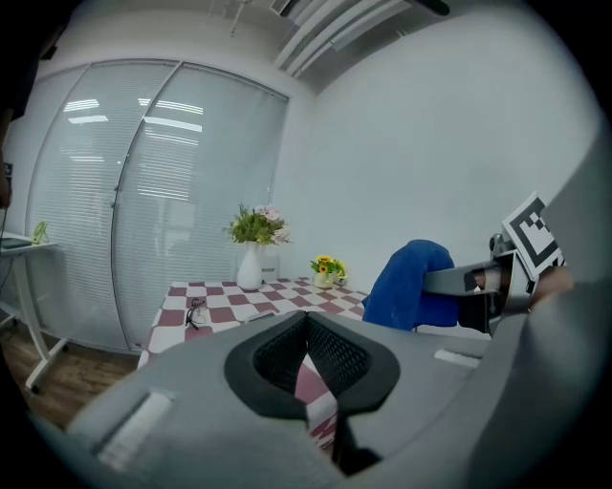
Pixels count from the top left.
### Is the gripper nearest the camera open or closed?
Slightly open

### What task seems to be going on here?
Handling a blue cloth-like item

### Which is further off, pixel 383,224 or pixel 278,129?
pixel 278,129

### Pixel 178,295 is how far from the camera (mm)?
371 millimetres

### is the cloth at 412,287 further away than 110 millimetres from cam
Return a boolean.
true

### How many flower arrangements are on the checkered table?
There are two flower arrangements on the table.

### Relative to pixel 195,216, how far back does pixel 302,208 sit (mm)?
332 millimetres

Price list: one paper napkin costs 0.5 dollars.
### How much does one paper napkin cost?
One paper napkin costs 0.5 dollars.

